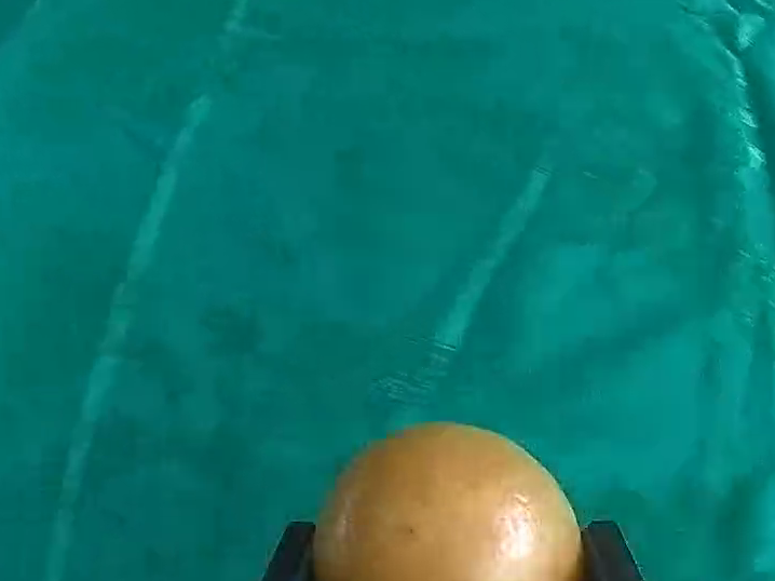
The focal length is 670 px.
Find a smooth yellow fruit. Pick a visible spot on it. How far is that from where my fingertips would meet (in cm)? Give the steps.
Where the fingertips would meet: pixel (453, 552), depth ≈ 12.9 cm
Smooth yellow fruit: pixel (447, 550), depth ≈ 9.6 cm
Ahead = object depth - fingertip depth = 9.6 - 12.9 = -3.3 cm
Right of the fingertips ≈ -0.1 cm
Down from the fingertips ≈ -1.0 cm
Total distance = √(ahead² + right² + down²) = √((-3.3)² + (-0.1)² + (-1.0)²) = 3.4 cm
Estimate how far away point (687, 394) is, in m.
0.183
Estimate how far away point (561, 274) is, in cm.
20.7
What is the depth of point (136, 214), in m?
0.261
